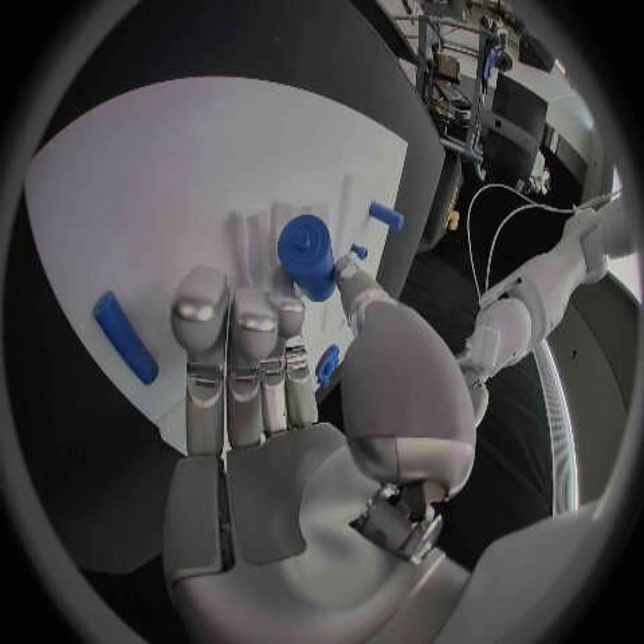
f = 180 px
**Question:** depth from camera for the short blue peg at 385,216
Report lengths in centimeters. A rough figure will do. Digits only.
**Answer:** 19

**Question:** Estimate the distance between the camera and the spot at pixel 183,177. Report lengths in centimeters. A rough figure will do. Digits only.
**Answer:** 7

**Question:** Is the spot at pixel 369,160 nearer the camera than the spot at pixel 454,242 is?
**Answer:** Yes

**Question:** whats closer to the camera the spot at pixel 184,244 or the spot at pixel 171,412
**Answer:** spot at pixel 184,244

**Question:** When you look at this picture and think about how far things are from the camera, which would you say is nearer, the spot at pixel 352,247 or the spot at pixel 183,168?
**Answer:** spot at pixel 183,168

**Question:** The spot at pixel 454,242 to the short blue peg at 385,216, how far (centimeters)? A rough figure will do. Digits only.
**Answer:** 277

